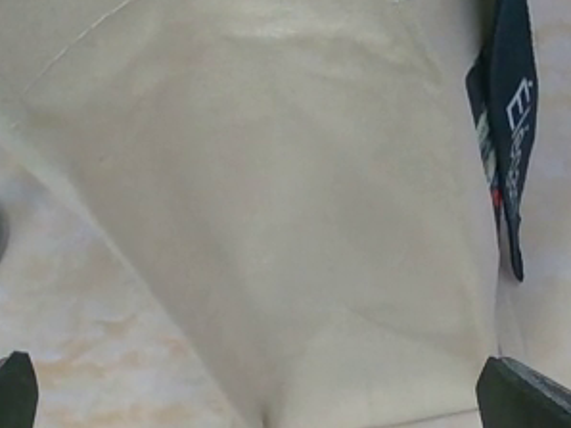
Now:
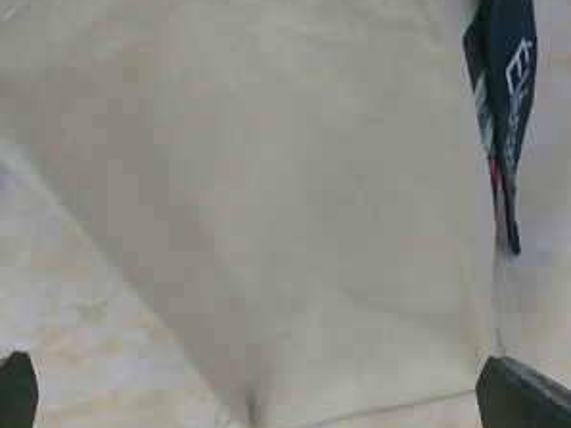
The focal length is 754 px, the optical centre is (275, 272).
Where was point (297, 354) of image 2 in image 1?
[310, 370]
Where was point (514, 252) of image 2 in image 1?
[517, 278]
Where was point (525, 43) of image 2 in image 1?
[526, 82]
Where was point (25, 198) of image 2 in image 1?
[55, 219]
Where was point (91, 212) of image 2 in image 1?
[123, 230]
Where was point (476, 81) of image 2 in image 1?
[478, 118]
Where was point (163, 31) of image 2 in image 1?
[193, 70]
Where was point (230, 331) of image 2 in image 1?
[247, 346]
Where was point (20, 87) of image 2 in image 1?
[66, 118]
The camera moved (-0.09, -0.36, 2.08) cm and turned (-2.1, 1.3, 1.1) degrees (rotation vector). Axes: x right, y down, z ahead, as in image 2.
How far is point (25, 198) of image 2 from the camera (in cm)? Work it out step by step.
Match in image 1: (55, 219)
Lens distortion: small
With the camera's turn undone = (55, 219) rotated by (2.1, -1.3, -1.1) degrees = (34, 195)
Shift in x = 34 - 25 = 9 px, too small to triangulate
Depth by eye ≈ 46.2 cm
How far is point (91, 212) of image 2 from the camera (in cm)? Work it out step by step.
Match in image 1: (123, 230)
Lens distortion: small
With the camera's turn undone = (123, 230) rotated by (2.1, -1.3, -1.1) degrees = (104, 205)
Shift in x = 104 - 91 = 13 px
Pixels from centre = 104 - 275 = -171 px
Depth = (focal length × move right - pixels from centre × move ahead) / shift = (754 × (-0.09) - (-171) × 2.08) / 13 = (-67.86 - (-355.68)) / 13 = 287.82 / 13 = 22.1 cm
